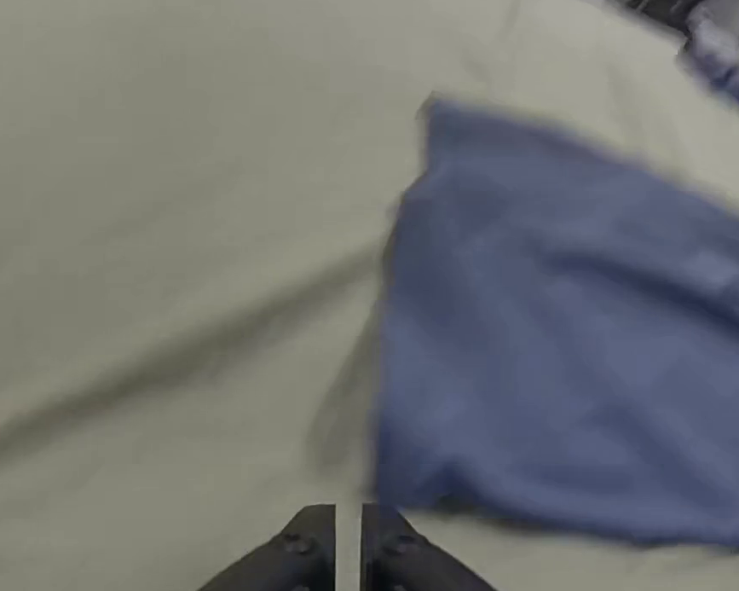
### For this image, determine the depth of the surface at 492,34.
53.5 centimeters

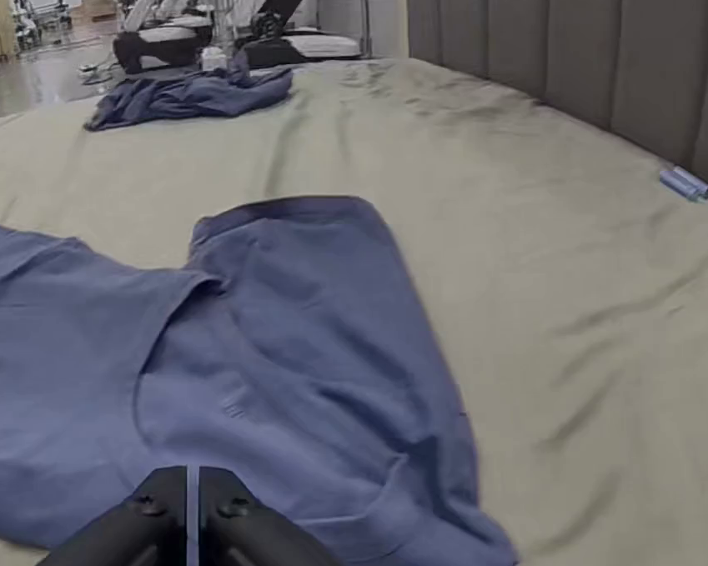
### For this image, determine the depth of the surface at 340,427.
21.6 centimeters

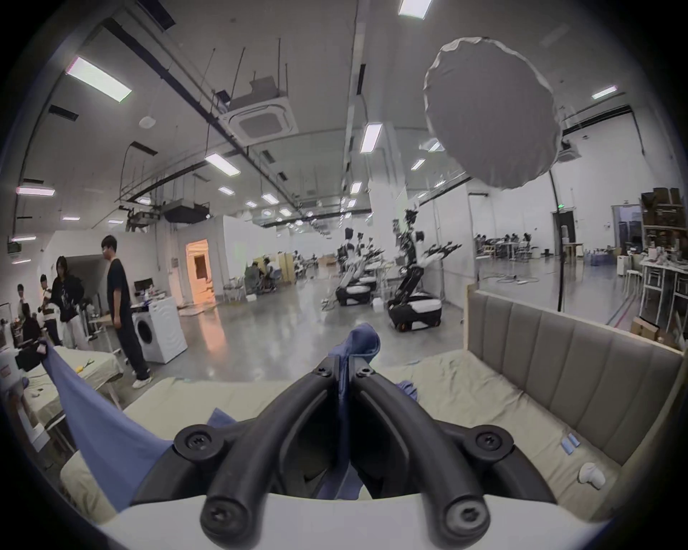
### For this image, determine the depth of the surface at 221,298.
645.4 centimeters

